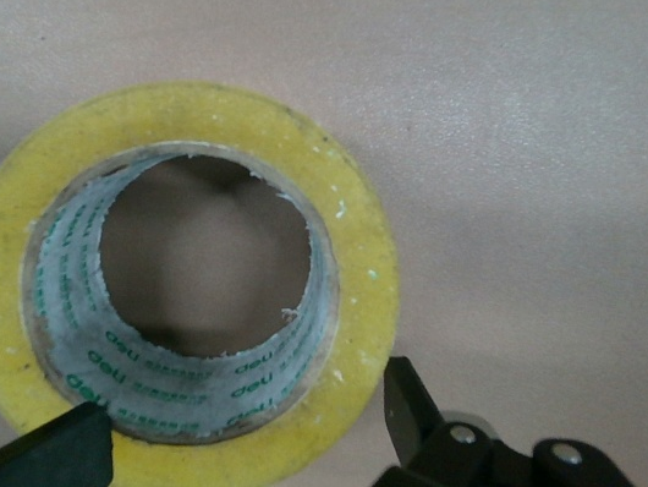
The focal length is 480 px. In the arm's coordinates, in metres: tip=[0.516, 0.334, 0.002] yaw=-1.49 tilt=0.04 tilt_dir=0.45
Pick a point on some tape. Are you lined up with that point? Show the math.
Tape: at (242, 419)
Where the gripper would land: (245, 367)
Gap right in the picture: about 0.002 m
Gap up in the picture: about 0.001 m
Picture right, in the arm's axes = (cos(yaw), sin(yaw)) = (cos(-1.49), sin(-1.49)) = (0.081, -0.997)
Picture up, in the arm's axes = (-sin(yaw), cos(yaw)) = (0.997, 0.081)
Move = gap right * picture right + gap up * picture up = 0.002 * (0.081, -0.997) + 0.001 * (0.997, 0.081) = (0.001, -0.002) m
New position = tip + move = (0.516, 0.334) + (0.001, -0.002) = (0.517, 0.332) m
Length of the move = sqrt(0.001^2 + (-0.002)^2) = 0.002 m
Lined up (within 0.02 m)? 0.002 < 0.02, so yes
